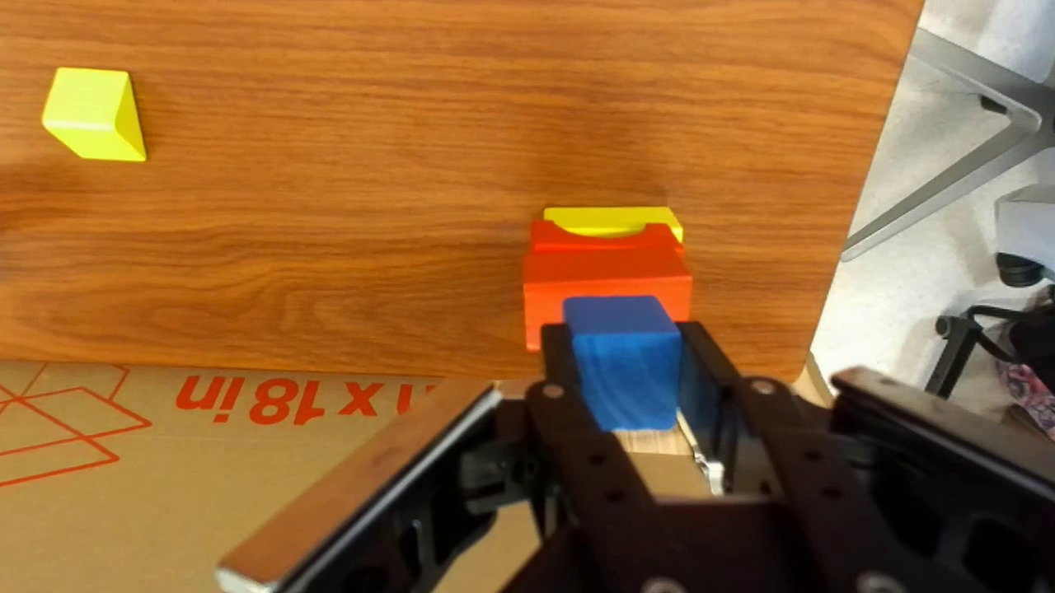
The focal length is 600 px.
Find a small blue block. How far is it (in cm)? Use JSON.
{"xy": [624, 330], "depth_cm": 16.2}
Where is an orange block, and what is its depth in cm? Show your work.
Pixel: (550, 240)
Endpoints: (530, 235), (676, 238)
Apparent span = √((676 − 530)² + (238 − 235)²) = 146 px
Physical span ≈ 6.2 cm
Depth = focal length × physical span ÷ apparent span = 600 × 6.2 ÷ 146 = 25.5 cm
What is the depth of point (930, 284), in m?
1.188
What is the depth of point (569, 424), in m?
0.110
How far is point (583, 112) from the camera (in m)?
0.272
